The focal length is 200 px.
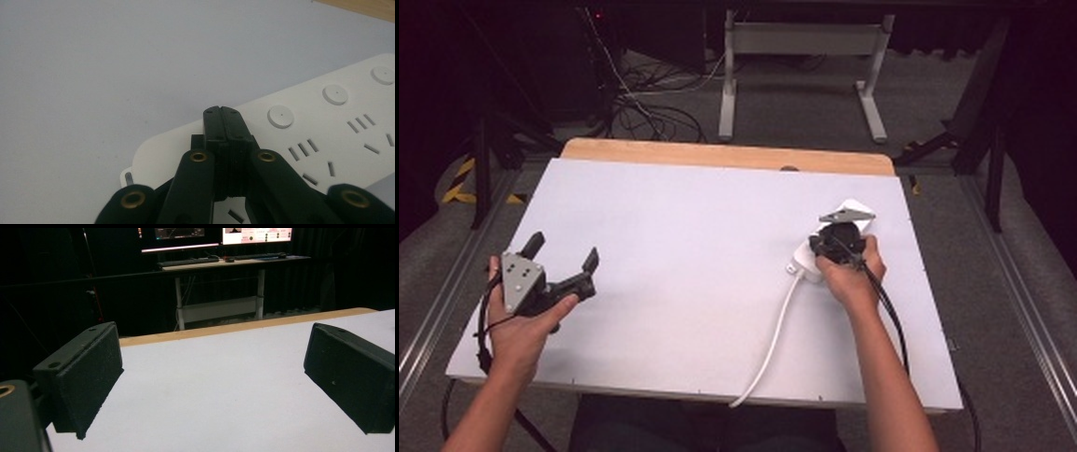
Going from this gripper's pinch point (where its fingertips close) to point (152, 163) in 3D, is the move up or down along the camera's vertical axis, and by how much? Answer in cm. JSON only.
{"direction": "down", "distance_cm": 2.1}

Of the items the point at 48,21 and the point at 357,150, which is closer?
the point at 357,150

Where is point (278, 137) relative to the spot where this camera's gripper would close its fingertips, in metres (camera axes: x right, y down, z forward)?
(0.038, 0.008, 0.005)

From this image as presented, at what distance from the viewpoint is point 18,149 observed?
13.9 centimetres

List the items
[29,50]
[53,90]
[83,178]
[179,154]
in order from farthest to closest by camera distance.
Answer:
[29,50] > [53,90] > [83,178] > [179,154]

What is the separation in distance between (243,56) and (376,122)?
0.114 m

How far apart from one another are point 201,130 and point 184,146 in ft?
0.054

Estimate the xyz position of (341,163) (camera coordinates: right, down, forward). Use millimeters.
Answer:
(79, 28, 110)

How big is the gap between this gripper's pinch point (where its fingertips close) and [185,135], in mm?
18

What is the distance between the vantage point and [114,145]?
0.469 ft

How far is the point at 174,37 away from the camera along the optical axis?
20.7 cm

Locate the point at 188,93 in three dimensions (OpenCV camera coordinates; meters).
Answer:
(-0.007, -0.016, 0.169)

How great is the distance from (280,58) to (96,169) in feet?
0.600

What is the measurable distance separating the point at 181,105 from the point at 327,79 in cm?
10.7

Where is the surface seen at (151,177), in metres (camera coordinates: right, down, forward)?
(-0.023, 0.034, 0.103)

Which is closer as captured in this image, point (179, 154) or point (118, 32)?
point (179, 154)

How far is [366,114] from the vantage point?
126 millimetres

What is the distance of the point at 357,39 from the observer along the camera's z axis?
0.213 metres

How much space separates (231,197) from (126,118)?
10.6 cm

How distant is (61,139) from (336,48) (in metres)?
0.261

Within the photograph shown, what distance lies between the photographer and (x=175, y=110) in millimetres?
160

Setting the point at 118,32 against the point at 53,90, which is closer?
the point at 53,90

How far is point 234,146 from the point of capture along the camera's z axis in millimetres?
75

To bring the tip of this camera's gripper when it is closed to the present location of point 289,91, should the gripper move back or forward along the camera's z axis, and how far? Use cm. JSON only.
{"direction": "forward", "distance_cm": 2.3}

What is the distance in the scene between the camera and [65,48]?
0.194m

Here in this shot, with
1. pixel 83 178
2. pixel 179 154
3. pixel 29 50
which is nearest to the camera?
pixel 179 154

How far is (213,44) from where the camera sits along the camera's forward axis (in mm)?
203
